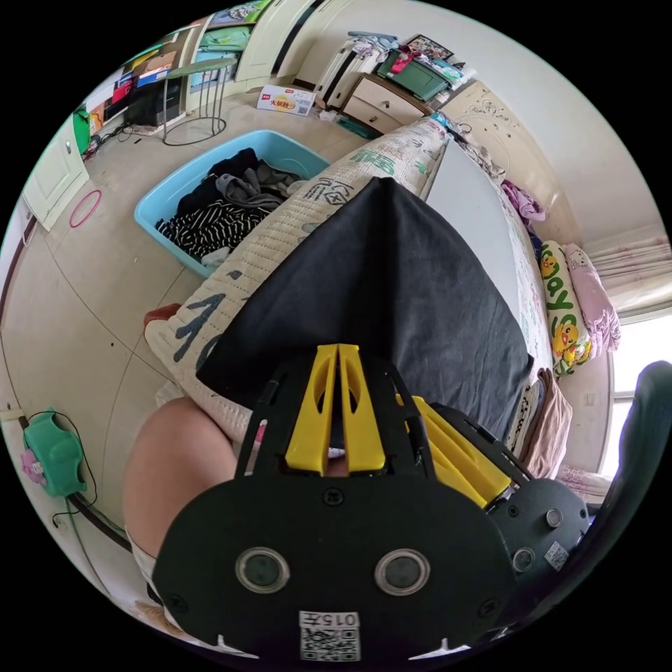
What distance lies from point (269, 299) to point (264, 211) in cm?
58.0

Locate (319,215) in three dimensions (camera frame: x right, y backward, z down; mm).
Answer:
(-27, -250, -184)

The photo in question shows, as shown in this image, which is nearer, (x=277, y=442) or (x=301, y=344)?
(x=277, y=442)

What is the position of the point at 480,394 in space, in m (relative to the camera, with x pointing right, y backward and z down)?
(0.280, -0.319, 0.101)

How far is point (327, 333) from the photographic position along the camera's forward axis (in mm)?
216

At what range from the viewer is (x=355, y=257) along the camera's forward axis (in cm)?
24.6

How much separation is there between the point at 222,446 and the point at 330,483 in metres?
0.181

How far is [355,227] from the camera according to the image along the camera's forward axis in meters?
0.253

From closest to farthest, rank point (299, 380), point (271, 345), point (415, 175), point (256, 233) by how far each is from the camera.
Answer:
point (299, 380)
point (271, 345)
point (256, 233)
point (415, 175)

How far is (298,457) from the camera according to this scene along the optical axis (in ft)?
0.203

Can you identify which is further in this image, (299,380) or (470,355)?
(470,355)

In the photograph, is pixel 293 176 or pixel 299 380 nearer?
pixel 299 380

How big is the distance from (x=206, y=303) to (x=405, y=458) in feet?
0.755

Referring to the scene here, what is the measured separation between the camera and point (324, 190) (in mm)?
273

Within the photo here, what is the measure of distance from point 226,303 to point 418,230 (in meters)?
0.306

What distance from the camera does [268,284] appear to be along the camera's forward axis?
0.186 metres

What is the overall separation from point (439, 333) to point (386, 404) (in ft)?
0.759

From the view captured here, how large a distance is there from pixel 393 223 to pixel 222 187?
60.8cm

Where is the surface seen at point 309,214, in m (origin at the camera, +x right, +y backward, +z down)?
(-0.041, -0.248, -0.186)

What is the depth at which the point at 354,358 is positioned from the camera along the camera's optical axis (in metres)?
0.111

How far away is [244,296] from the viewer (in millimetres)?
192

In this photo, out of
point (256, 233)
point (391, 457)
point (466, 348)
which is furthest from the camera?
point (466, 348)

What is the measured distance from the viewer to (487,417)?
32.6cm
